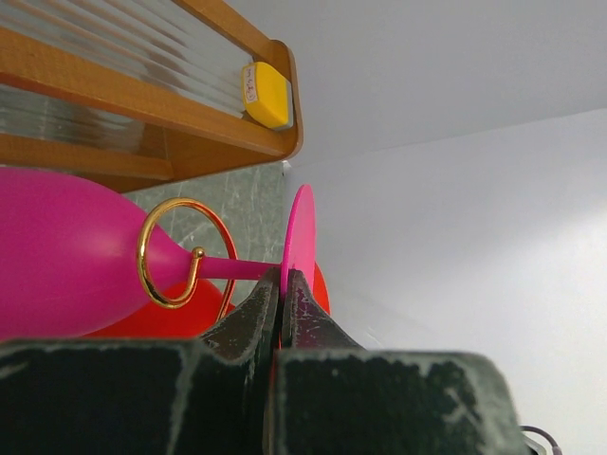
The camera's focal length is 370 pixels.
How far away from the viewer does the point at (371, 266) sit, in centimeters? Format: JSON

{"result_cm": 90.7}

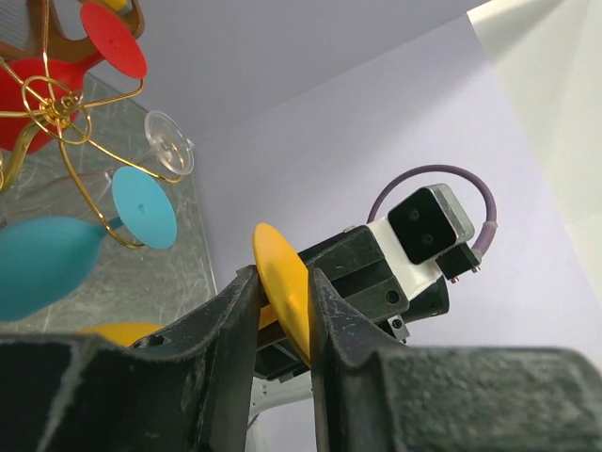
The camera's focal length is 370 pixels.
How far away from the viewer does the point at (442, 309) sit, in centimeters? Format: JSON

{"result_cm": 30.7}

